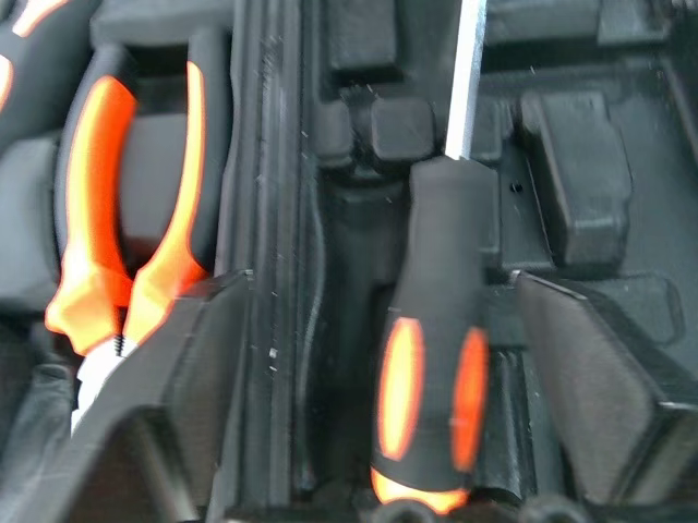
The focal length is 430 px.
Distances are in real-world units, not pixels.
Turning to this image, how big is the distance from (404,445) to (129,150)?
0.388 ft

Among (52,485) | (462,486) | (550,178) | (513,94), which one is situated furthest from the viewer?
(513,94)

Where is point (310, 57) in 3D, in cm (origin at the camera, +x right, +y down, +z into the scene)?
(-1.2, -6.3, 13.2)

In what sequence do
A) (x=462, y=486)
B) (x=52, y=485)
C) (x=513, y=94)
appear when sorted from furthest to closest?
(x=513, y=94) → (x=462, y=486) → (x=52, y=485)

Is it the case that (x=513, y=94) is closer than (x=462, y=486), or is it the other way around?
(x=462, y=486)

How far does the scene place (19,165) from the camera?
132mm

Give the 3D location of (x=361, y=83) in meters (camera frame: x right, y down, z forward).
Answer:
(0.004, -0.060, 0.144)

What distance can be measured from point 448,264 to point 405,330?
0.063ft

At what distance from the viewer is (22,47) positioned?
140 mm

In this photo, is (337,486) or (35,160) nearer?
(337,486)

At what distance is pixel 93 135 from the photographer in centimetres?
13.0

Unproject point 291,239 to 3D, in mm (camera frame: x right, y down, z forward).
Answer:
(-14, -6, 112)

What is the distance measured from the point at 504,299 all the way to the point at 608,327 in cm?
4.8

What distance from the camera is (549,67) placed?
0.455ft

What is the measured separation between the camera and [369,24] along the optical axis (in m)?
0.142

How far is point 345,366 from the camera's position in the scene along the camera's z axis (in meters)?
0.113

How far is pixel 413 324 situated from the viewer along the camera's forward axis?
0.098 metres

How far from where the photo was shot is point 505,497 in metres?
0.101

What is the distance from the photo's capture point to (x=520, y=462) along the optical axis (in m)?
0.103

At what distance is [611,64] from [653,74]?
1.3cm

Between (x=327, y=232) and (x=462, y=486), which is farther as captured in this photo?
(x=327, y=232)

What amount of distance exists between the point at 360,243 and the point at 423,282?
2.5cm

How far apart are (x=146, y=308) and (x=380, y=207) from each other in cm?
6.8
